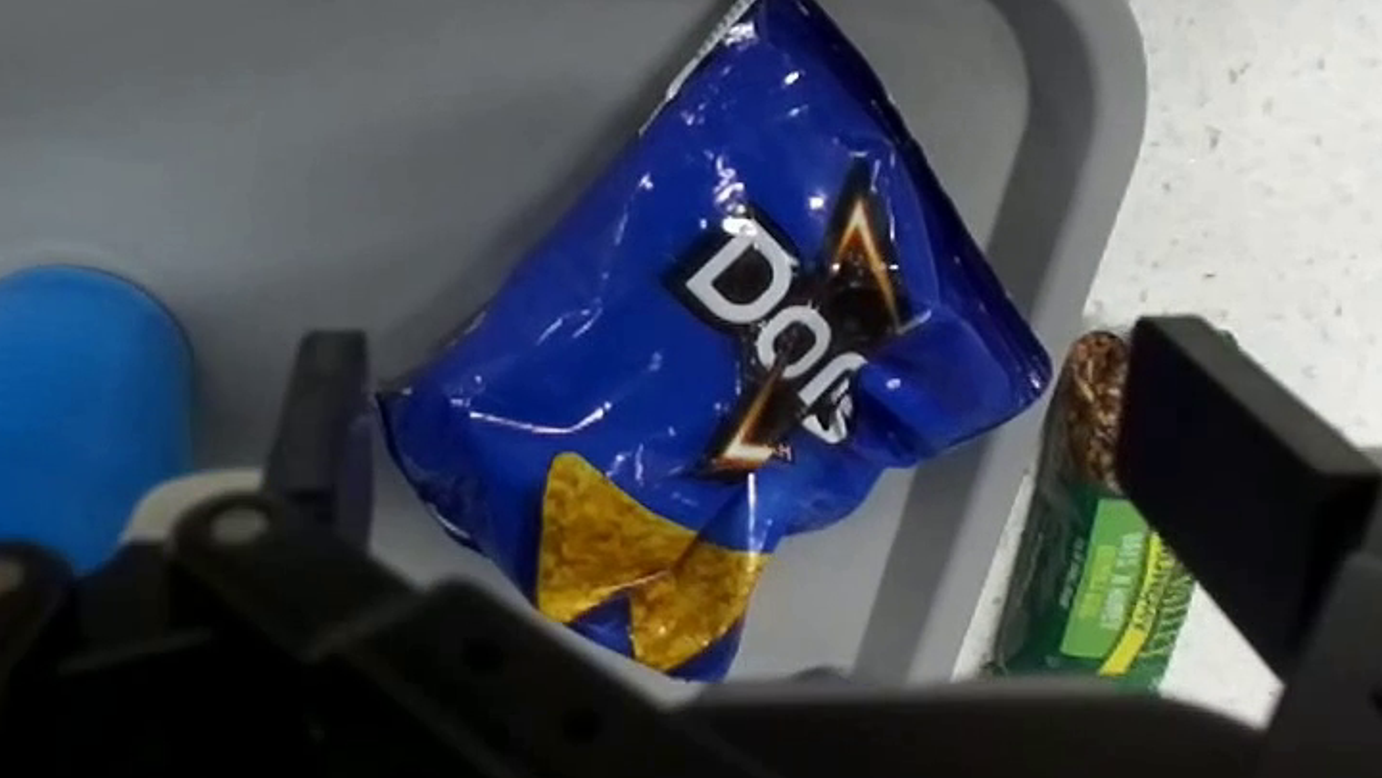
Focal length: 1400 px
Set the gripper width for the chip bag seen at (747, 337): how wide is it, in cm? 12.7 cm.
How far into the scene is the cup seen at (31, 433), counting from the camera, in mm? 257 mm.
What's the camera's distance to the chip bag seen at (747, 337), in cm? 28.6 cm.
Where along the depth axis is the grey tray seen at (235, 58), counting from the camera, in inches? 12.1 in.
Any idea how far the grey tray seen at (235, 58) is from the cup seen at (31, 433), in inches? 3.7 in.
